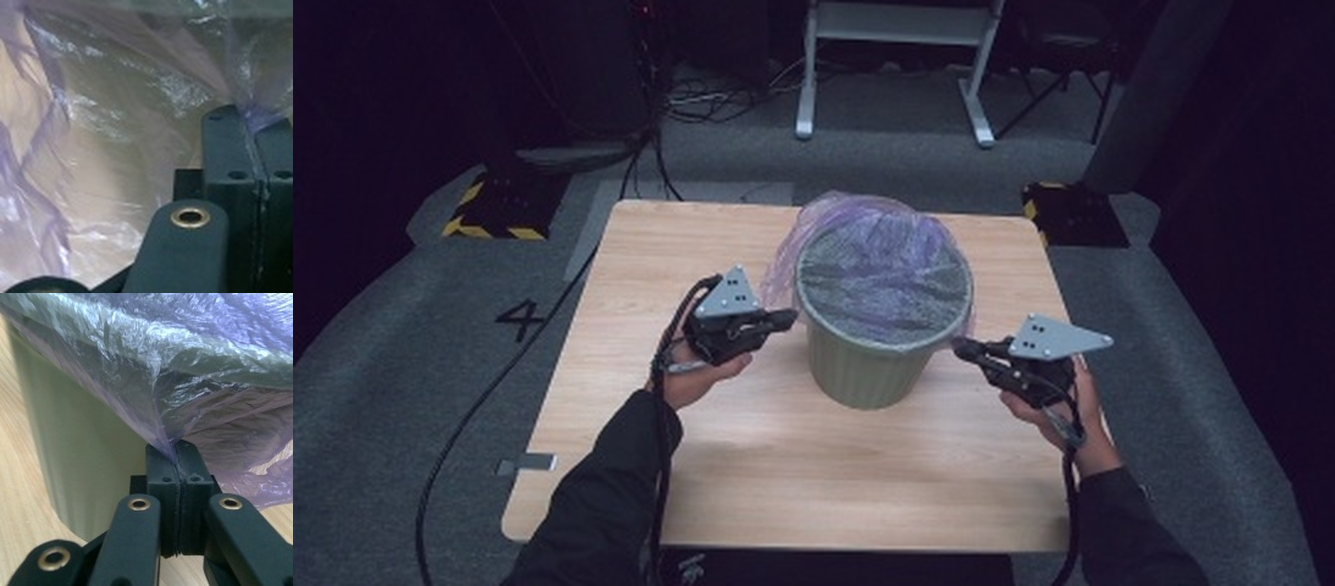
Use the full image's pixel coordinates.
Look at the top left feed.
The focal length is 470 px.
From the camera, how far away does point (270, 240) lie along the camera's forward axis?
8.4 centimetres

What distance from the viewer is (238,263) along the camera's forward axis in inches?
3.34

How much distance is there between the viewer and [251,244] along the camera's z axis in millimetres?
85

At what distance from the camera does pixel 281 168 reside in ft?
0.280

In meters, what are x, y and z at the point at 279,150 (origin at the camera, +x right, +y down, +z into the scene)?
(0.027, 0.001, 0.091)

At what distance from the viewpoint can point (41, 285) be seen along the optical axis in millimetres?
66

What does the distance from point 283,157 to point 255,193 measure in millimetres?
11

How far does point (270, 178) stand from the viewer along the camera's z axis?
0.082 metres

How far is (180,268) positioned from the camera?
0.064m

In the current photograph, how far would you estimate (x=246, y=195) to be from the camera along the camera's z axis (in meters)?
0.083

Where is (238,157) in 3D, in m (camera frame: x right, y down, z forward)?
(0.018, 0.002, 0.090)
